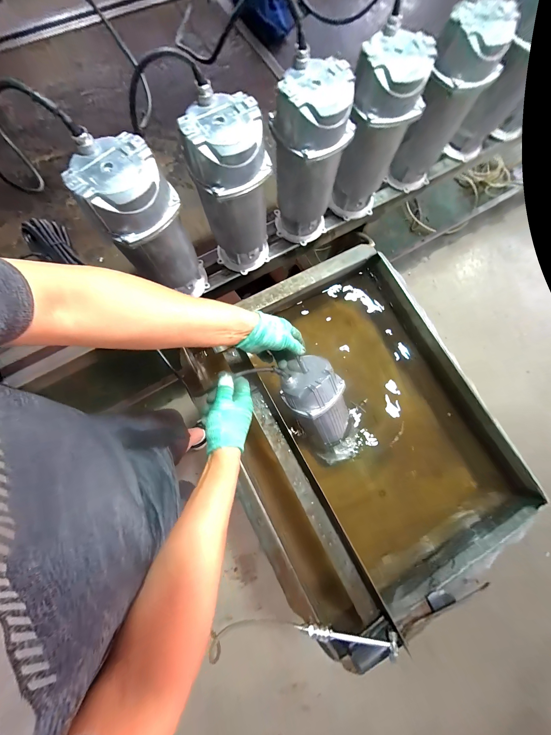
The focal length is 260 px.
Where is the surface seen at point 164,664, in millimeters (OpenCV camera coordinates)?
(-103, 276, 251)

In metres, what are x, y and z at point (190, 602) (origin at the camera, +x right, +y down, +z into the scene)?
(-0.092, 0.254, 0.289)

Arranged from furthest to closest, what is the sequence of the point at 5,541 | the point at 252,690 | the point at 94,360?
the point at 252,690 > the point at 94,360 > the point at 5,541

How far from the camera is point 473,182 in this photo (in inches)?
65.87

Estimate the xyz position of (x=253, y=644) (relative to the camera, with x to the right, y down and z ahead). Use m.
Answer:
(-0.128, 1.659, 1.601)

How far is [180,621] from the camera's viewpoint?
0.906ft

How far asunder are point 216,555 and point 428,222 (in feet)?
6.87

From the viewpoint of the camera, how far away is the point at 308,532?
69.7cm

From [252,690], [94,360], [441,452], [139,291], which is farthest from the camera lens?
[252,690]

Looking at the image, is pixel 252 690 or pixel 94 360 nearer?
pixel 94 360

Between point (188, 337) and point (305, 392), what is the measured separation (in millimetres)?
258

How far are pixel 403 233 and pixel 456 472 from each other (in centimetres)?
160.0

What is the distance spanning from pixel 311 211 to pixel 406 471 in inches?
28.28

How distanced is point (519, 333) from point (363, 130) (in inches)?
66.59

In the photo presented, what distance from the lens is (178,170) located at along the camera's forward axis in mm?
710

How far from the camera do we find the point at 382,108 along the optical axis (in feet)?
1.43

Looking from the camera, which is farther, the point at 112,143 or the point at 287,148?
the point at 287,148

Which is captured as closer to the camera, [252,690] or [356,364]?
[356,364]

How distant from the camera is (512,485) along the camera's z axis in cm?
62.3

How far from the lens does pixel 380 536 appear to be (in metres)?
0.67

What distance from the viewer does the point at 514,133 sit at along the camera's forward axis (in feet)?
2.40

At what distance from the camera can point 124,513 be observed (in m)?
0.32

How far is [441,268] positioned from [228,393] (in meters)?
1.74
